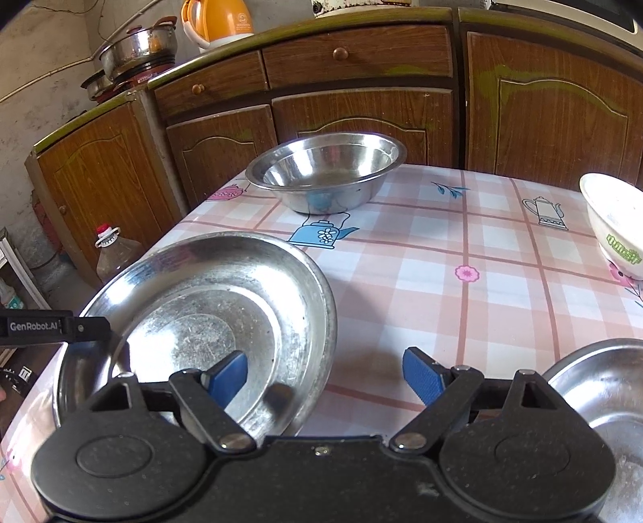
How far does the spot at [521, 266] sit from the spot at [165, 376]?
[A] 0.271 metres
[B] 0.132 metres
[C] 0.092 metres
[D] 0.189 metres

A

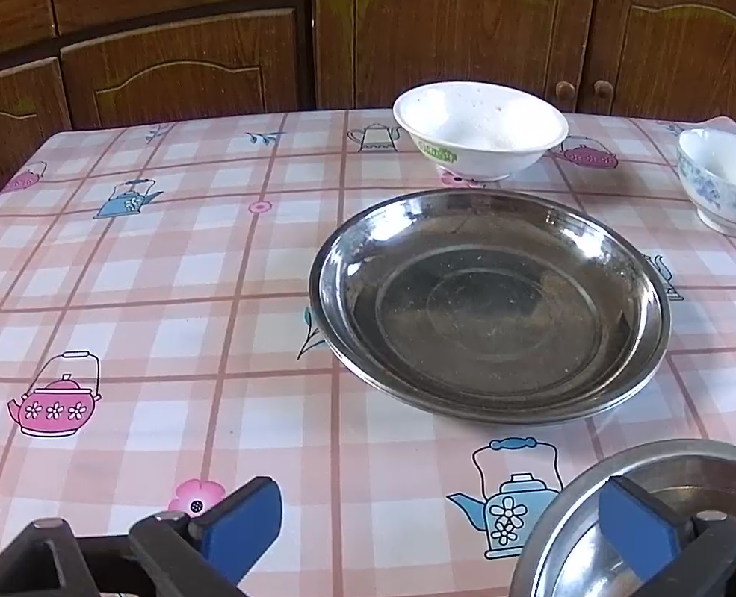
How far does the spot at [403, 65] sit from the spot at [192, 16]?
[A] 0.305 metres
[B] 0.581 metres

A

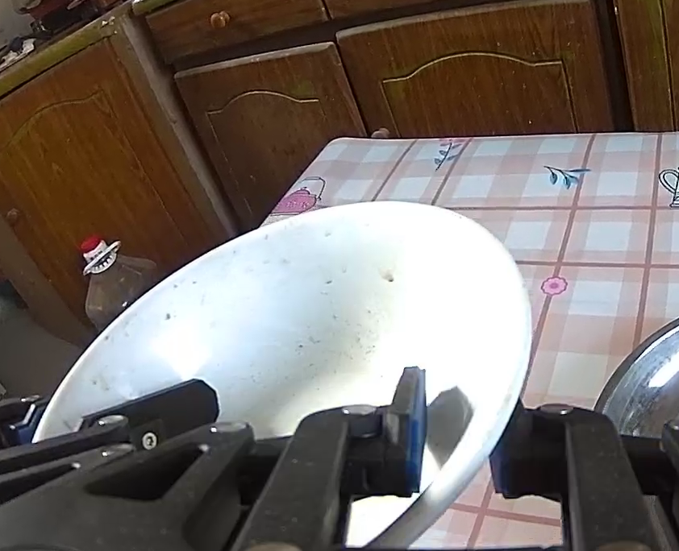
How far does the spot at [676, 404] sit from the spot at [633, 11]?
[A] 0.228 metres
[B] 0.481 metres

B

